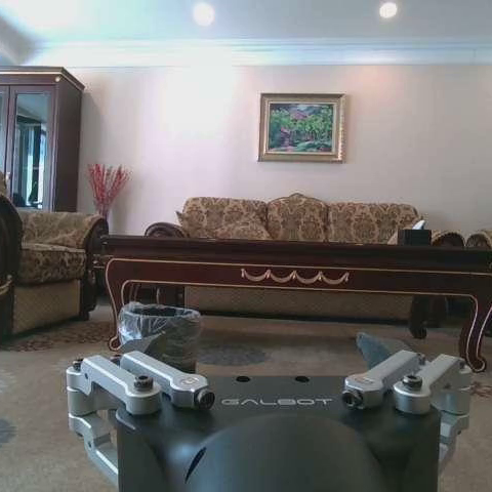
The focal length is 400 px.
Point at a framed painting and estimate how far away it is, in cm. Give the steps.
Location: (301, 125)
Opposite edges: (260, 127), (343, 128)
Size in the image = sqrt((343 - 260)**2 + (128 - 127)**2) = 83 px
Real size ~ 77.9 cm
Depth = focal length * real size / size in the image = 400 * 77.9 / 83 = 375.4 cm
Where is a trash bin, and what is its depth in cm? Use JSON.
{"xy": [139, 320], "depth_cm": 109.9}
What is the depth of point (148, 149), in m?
3.948
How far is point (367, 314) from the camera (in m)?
2.781
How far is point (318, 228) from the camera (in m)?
3.464
